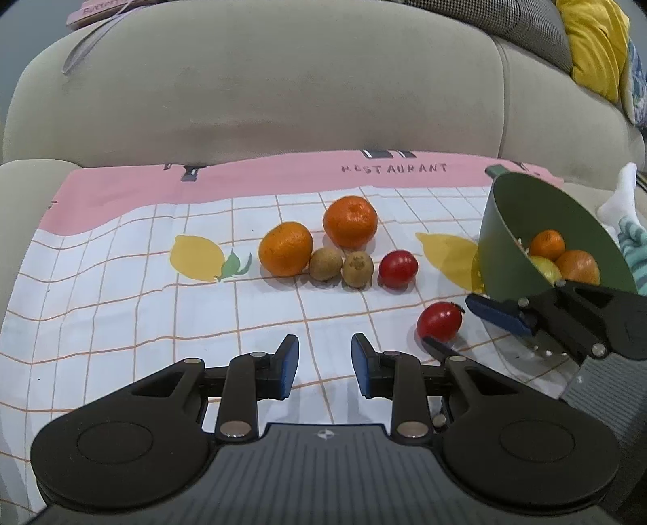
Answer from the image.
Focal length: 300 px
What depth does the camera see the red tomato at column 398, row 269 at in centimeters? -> Around 24 cm.
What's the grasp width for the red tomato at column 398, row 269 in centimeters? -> I'd put it at 3 cm.
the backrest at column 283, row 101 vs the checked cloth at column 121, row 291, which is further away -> That would be the backrest.
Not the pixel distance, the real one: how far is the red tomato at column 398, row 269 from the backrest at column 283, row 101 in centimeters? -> 31 cm or so.
